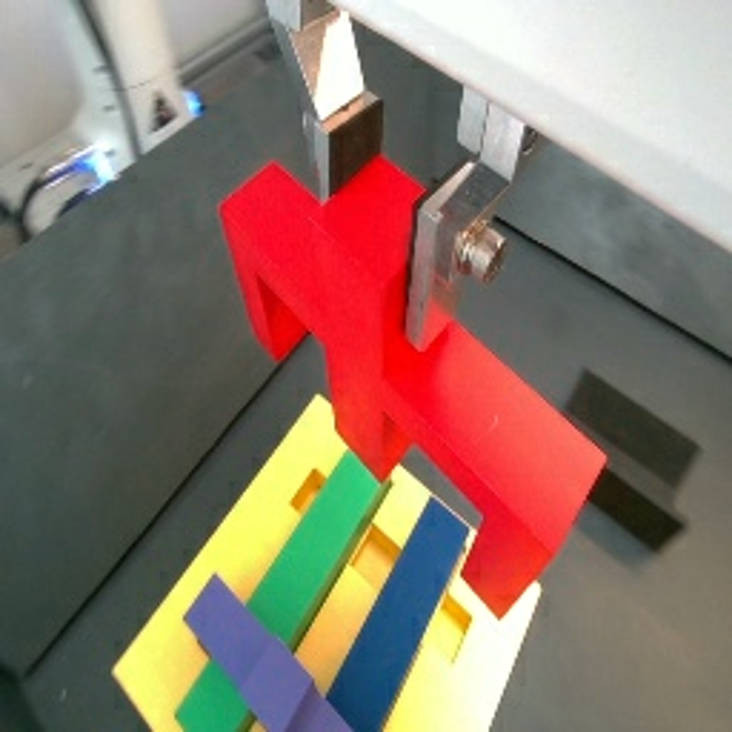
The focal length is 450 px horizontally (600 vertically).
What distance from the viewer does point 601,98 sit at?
62 millimetres

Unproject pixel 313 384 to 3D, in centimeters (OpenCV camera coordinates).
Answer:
(-4.9, 1.3, 50.1)

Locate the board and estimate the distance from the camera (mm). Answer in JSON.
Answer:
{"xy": [238, 538], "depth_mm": 364}

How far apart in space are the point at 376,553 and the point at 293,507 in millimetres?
78

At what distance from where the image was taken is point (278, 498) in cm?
38.0

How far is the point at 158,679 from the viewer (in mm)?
316

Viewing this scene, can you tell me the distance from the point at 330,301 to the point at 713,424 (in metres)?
0.513

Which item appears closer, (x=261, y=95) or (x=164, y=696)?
(x=164, y=696)

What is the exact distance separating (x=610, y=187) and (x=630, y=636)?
40.1 cm

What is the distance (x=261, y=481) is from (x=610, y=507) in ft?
1.077

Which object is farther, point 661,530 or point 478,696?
point 661,530

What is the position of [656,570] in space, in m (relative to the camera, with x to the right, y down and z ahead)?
(0.276, 0.139, 0.409)

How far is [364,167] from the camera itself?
0.508 ft

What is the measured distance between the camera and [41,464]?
36.7cm

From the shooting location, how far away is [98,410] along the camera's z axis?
39.3 centimetres

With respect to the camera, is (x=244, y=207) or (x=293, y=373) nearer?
(x=244, y=207)

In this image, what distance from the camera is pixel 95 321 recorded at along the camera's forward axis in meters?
0.393

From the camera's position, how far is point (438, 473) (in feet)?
1.482
